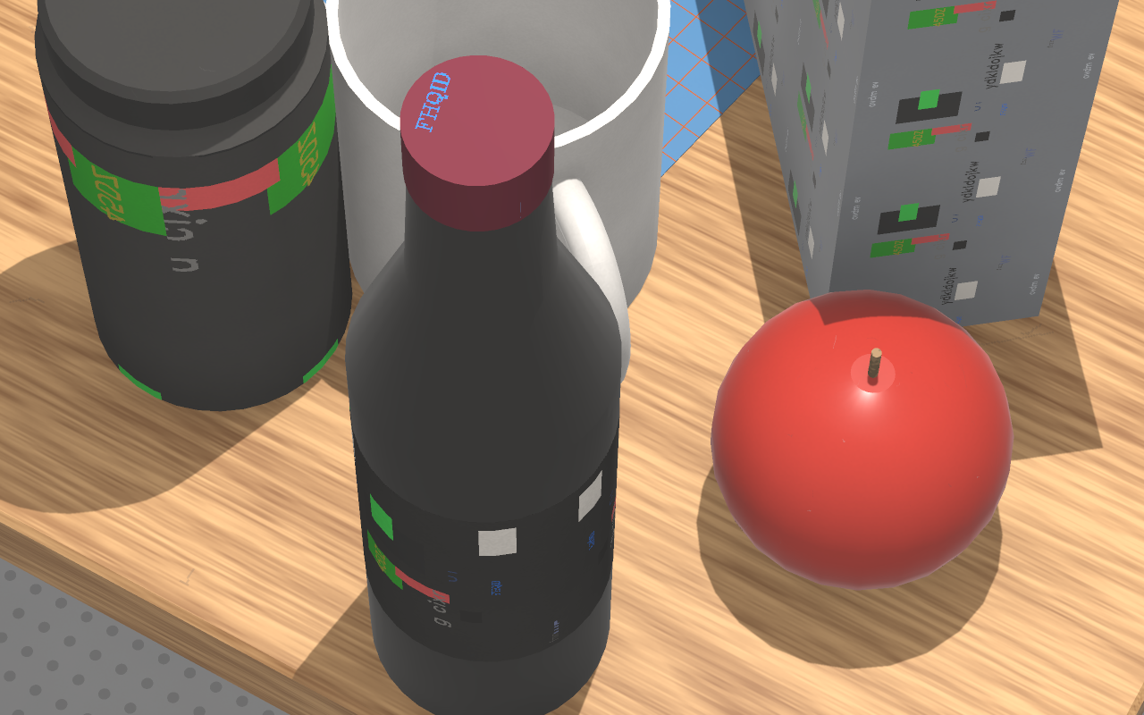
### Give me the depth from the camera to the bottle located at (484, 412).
Roughly 73.9 cm from the viewpoint.

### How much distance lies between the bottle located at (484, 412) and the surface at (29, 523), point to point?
Close to 20.1 cm.

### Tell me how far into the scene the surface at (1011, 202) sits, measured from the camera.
87.3 cm from the camera.

